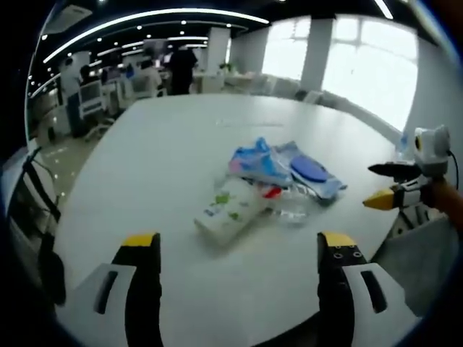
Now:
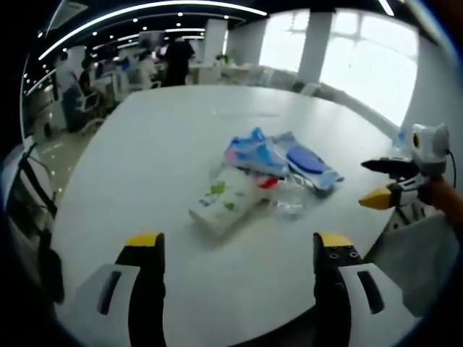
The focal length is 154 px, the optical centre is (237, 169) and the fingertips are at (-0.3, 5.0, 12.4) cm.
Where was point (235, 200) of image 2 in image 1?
[239, 210]
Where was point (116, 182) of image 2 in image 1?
[120, 189]
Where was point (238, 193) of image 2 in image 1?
[242, 203]
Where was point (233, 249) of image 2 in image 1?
[237, 257]
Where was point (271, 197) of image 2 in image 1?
[275, 207]
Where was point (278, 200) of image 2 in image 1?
[282, 209]
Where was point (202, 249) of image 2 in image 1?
[206, 257]
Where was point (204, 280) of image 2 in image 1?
[207, 287]
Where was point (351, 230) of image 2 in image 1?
[355, 234]
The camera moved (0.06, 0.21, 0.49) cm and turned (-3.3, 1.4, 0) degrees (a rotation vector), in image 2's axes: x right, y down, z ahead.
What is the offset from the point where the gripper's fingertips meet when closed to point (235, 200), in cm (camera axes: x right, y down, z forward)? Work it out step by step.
In image 1: (239, 210)
Lens distortion: small
Without the rotation = (239, 210) rotated by (3.3, -1.4, 0) degrees = (235, 201)
Shift in y = 201 - 200 = 1 px, too small to triangulate
Depth by eye: about 19.0 cm
Right of the camera = (x - centre x) * depth / focal length = (235 - 237) * 19.0 / 154 = -0.2 cm
Down from the camera = (y - centre y) * depth / focal length = (200 - 169) * 19.0 / 154 = 3.8 cm
Offset = (right, down, depth) - fingertips = (-0.2, 3.8, 19.0) - (-0.3, 5.0, 12.4) = (0.1, -1.2, 6.6) cm
Would the fingertips close on that exact spot? no
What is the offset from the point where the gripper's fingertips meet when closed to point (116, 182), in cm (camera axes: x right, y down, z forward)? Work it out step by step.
In image 1: (120, 189)
Lens distortion: too large to triangulate
Depth by eye: about 23.8 cm
Right of the camera: about -24.4 cm
Down from the camera: about 2.6 cm
Offset = (right, down, depth) - fingertips = (-24.4, 2.6, 23.8) - (-0.3, 5.0, 12.4) = (-24.1, -2.4, 11.4) cm
Would the fingertips close on that exact spot? no
